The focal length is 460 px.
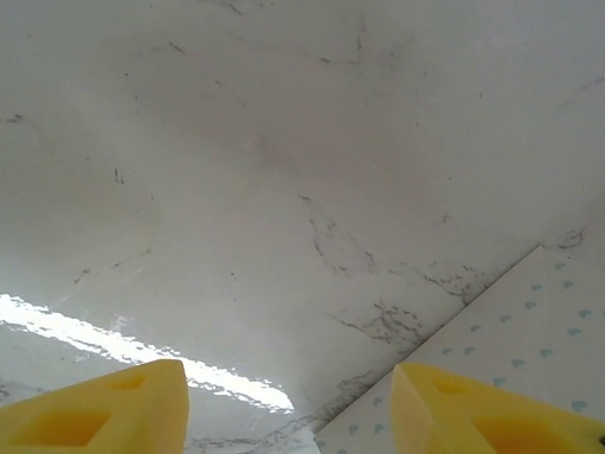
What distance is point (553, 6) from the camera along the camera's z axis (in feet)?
0.487

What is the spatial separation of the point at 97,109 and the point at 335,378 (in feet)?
0.369

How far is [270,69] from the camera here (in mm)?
121

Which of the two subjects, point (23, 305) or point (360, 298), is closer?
point (23, 305)

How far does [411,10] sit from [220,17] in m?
0.054

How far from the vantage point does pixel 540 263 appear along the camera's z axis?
0.562 ft

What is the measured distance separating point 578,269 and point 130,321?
0.484 feet

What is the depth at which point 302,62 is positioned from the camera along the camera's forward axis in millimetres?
124

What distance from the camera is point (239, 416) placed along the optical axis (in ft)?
0.488

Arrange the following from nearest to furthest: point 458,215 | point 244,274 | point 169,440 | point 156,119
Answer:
1. point 169,440
2. point 156,119
3. point 244,274
4. point 458,215

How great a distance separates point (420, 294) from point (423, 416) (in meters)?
0.091

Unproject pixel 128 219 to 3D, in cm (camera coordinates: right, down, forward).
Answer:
(-4.5, -0.2, 11.8)

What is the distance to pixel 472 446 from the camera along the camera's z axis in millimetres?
61

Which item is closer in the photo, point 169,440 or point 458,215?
point 169,440

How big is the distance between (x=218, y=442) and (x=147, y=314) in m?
0.054

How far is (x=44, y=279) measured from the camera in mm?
114

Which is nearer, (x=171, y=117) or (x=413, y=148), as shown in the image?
(x=171, y=117)

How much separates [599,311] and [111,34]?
0.524 ft

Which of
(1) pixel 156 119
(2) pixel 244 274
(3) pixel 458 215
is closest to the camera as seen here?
(1) pixel 156 119

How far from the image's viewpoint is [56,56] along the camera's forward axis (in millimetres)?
102

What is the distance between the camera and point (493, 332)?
15.9 centimetres

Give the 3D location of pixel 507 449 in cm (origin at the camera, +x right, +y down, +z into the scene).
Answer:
(3.2, 3.5, 7.1)

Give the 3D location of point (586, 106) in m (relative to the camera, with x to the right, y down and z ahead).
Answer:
(0.100, -0.042, 0.166)
